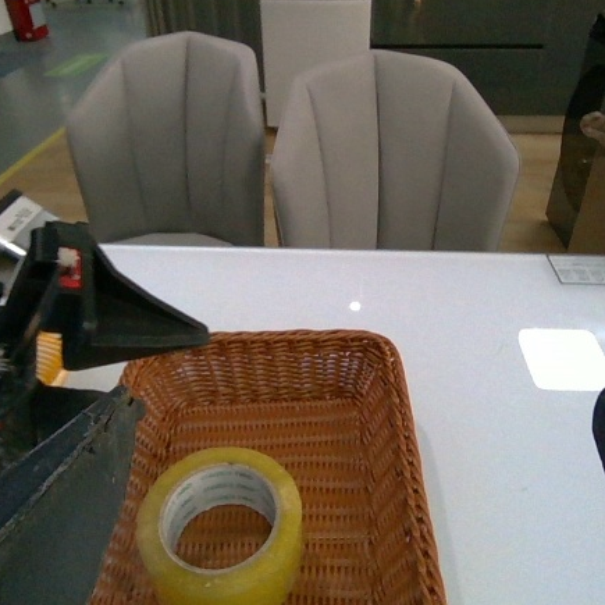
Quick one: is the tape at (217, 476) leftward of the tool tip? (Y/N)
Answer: Y
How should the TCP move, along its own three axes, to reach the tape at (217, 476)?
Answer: 8.4cm left, 26.2cm down, 20.4cm forward
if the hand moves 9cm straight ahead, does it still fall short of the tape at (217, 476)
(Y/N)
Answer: Y
